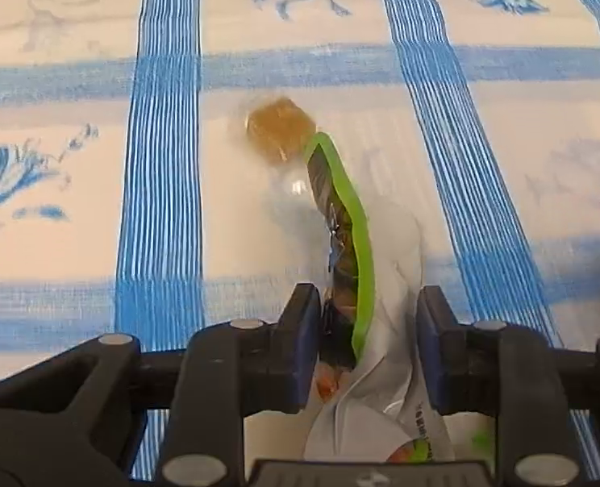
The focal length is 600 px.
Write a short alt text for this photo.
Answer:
A gripper's two fingers are positioned around an opened white packet with a green edge, near a small amber-colored piece.
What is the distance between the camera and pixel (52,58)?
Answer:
244 mm.
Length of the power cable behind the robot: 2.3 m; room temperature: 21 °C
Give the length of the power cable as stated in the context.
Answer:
2.3 m
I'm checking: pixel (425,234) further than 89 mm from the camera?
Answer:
Yes.
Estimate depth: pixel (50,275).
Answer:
191 mm.
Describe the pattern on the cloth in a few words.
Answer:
Blue stripes crossing, with blue floral motifs
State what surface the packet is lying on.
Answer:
The packet is lying on a white and blue patterned tablecloth.
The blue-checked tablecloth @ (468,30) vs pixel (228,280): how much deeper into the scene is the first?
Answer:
73 mm.
